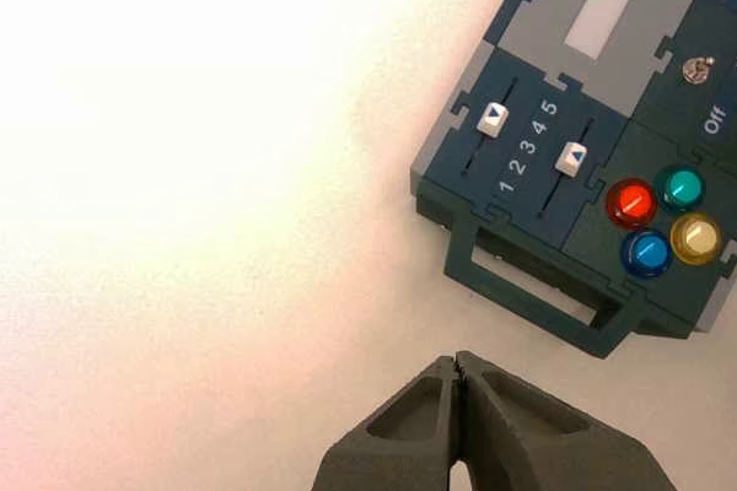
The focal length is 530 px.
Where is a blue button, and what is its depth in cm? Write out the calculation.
Position in the image: (644, 251)
Endpoints: (622, 254), (670, 254)
Size in the image = 670 - 622 = 48 px
Physical size ≈ 2.9 cm
Depth = focal length × physical size / size in the image = 530 × 2.9 / 48 = 32.0 cm
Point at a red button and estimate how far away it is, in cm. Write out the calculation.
Position in the image: (629, 200)
Endpoints: (624, 179), (637, 226)
Size in the image = √((637 - 624)² + (226 - 179)²) = 49 px
Physical size ≈ 3.0 cm
Depth = focal length × physical size / size in the image = 530 × 3.0 / 49 = 32.4 cm
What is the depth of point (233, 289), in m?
0.420
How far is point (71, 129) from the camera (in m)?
0.425
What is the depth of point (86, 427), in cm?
41.5
